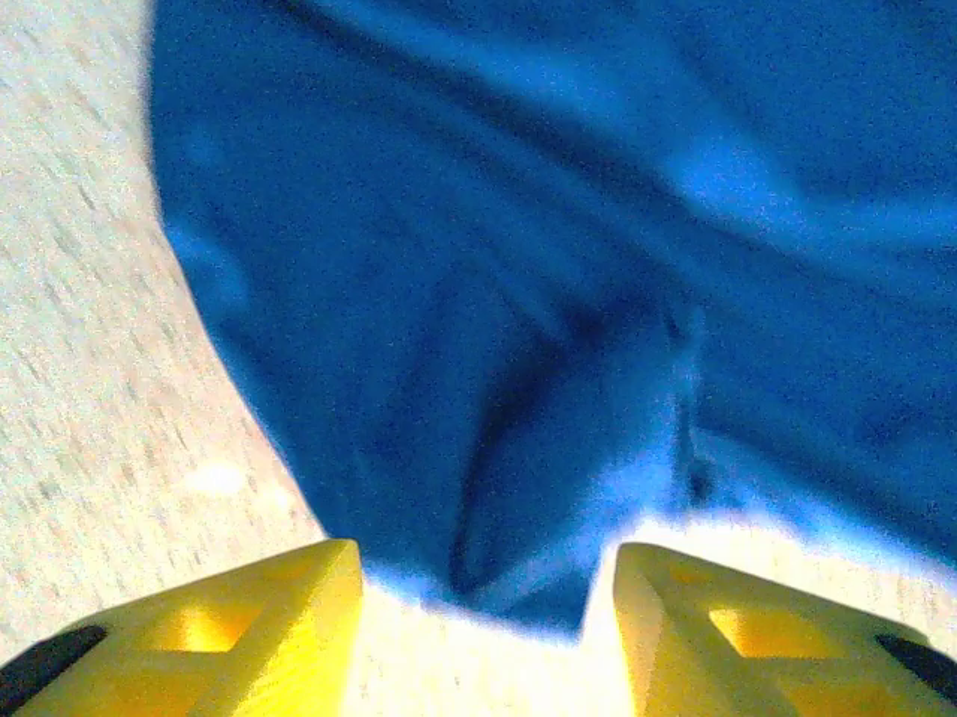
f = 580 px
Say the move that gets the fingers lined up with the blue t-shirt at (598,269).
You'd go 3.3 cm to the right and 1.6 cm up.
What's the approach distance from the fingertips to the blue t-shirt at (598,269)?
10.3 cm or so.
